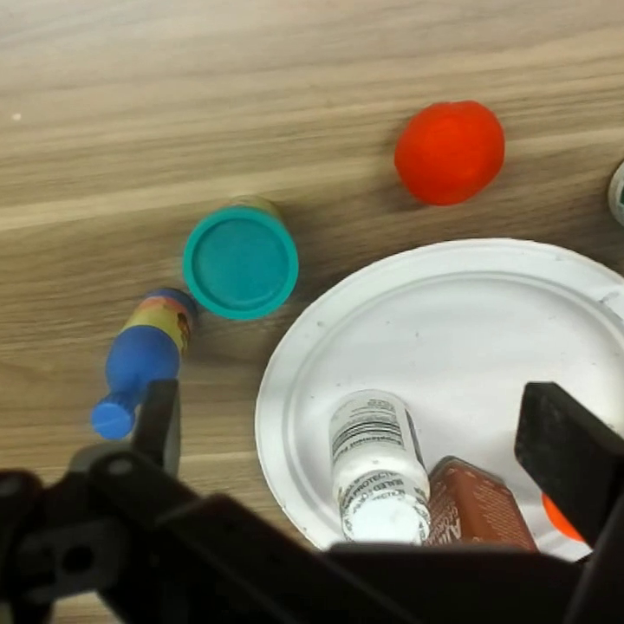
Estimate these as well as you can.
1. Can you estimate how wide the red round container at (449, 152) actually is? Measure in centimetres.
4.4
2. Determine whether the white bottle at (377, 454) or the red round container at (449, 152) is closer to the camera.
red round container
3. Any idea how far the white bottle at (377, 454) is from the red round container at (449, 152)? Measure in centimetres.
13.9
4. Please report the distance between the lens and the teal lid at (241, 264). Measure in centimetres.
28.0
